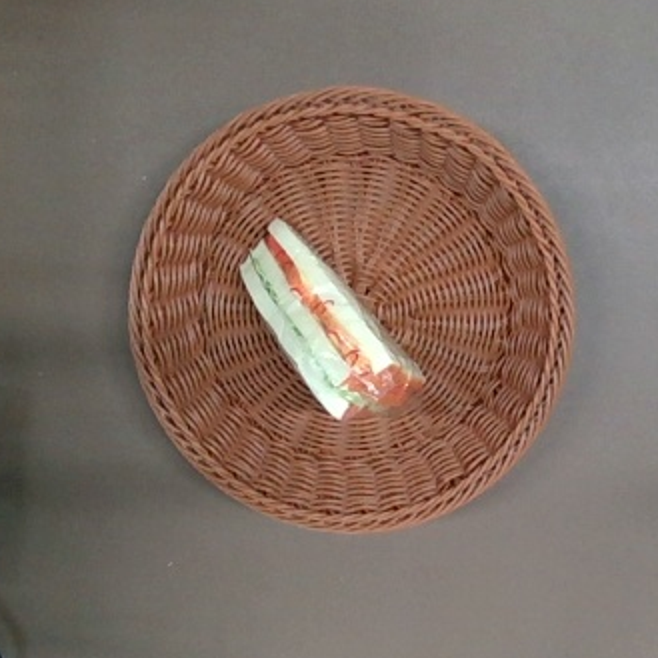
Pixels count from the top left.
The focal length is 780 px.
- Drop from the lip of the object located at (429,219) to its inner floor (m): 0.042 m
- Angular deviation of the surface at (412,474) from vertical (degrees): 44 degrees
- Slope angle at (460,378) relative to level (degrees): 7 degrees
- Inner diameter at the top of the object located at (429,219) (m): 0.277 m
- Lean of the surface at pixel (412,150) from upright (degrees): 27 degrees
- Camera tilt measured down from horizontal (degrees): 82 degrees
